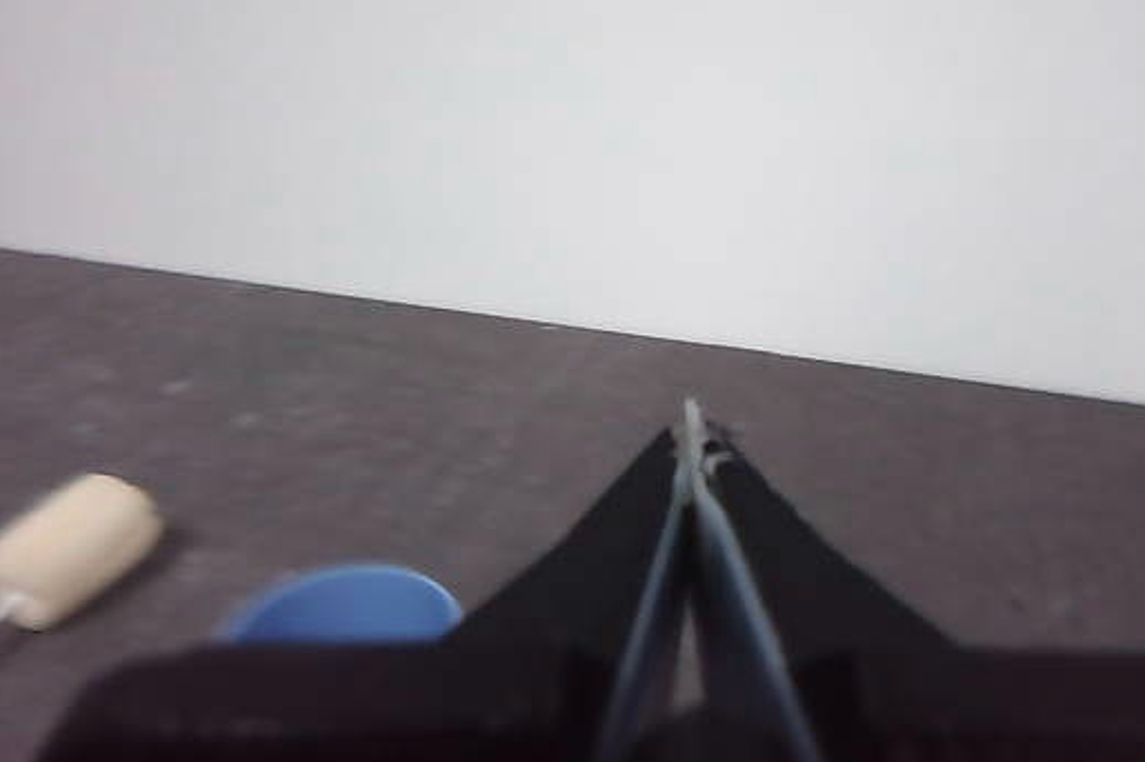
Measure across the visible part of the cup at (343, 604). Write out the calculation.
True size ≈ 7.6 cm
Edges: (245, 604), (459, 604)
Apparent size = 459 - 245 = 214 px
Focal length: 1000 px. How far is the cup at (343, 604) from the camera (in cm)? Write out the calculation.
Depth = focal length · true size / apparent size = 1000 · 7.6 / 214 = 35.5 cm
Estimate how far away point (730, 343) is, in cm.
82.7
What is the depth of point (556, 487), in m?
0.630
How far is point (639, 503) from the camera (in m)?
0.106
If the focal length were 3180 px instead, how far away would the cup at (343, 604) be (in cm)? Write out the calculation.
Depth = focal length · true size / apparent size = 3180 · 7.6 / 214 = 112.9 cm
